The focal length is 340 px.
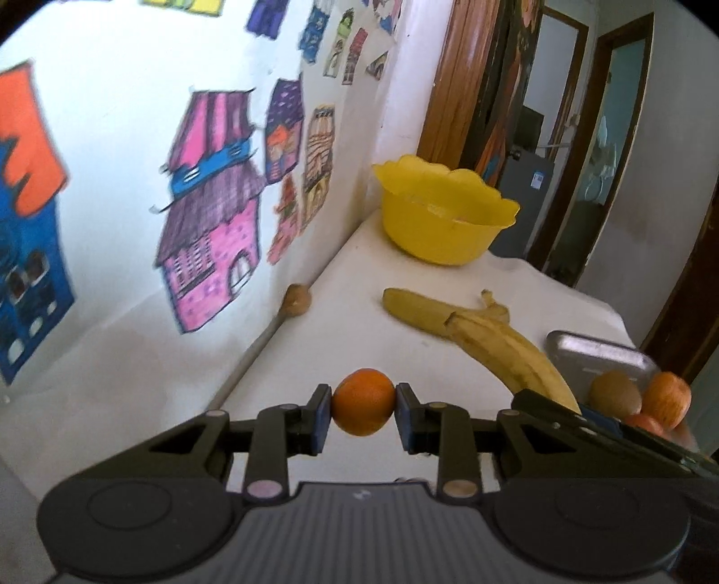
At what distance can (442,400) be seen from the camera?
258 mm

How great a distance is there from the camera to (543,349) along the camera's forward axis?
0.35 meters

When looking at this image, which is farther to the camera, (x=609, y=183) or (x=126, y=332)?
(x=609, y=183)

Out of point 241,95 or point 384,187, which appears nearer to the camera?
point 241,95

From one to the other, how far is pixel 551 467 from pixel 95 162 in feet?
0.47

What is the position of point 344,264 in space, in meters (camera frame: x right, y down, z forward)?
(-0.022, -0.057, 0.400)

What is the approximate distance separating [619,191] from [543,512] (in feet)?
5.99

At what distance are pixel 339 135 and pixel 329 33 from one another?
0.12 metres

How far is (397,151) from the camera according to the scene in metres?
0.53

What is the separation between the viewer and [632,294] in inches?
40.43

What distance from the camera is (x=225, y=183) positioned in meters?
0.14

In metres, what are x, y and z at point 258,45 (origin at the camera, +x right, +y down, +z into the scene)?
(-0.048, -0.122, 0.111)

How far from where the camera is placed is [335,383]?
24.9cm

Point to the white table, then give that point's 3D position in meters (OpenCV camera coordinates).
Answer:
(341, 331), at (-0.020, 0.018, 0.300)

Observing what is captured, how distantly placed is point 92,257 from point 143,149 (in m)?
0.04

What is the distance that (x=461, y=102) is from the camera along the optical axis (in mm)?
457

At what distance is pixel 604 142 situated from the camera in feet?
5.44

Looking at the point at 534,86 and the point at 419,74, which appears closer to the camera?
the point at 419,74
